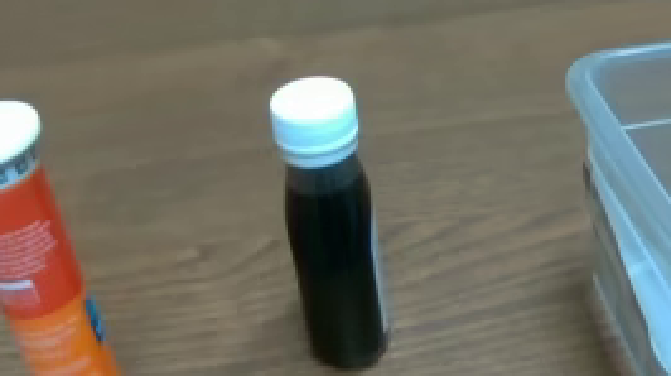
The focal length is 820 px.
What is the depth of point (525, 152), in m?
0.443
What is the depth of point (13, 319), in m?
0.254
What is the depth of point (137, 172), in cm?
46.8
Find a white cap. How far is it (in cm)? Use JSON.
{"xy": [314, 102], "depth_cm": 28.0}
